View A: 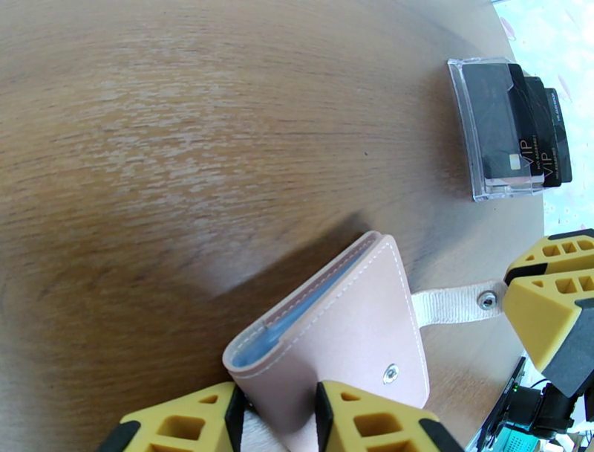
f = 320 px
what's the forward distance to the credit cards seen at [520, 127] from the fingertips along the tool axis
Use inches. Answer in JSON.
{"value_in": 4.3}
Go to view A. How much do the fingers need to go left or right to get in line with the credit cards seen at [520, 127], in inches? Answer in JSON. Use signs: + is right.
{"right_in": 6.2}
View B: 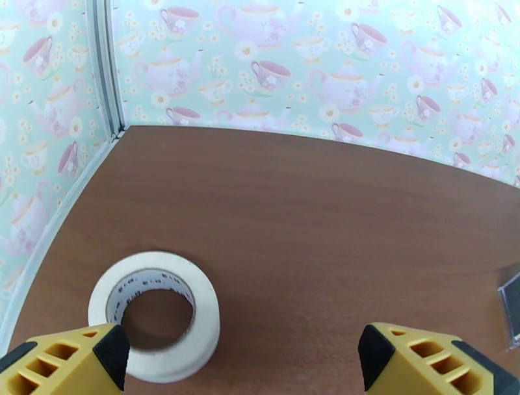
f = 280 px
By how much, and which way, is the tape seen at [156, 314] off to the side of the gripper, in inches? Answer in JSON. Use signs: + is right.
{"right_in": -3.5}
